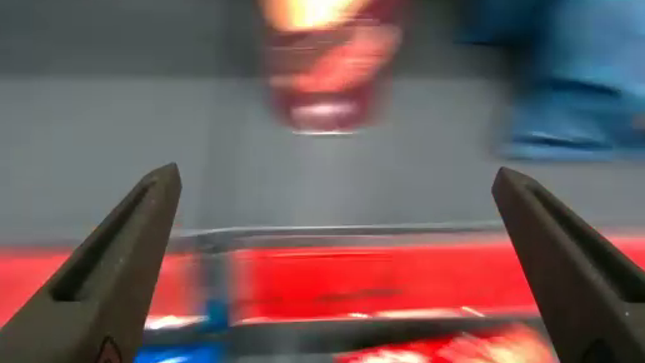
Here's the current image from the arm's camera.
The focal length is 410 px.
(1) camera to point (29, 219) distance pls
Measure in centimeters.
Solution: 20.7 cm
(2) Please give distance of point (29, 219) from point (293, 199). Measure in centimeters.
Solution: 13.9 cm
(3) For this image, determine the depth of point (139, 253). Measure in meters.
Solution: 0.090 m
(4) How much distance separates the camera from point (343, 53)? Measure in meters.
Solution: 0.227 m
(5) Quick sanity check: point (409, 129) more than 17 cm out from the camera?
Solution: yes
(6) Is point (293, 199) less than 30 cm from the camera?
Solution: yes
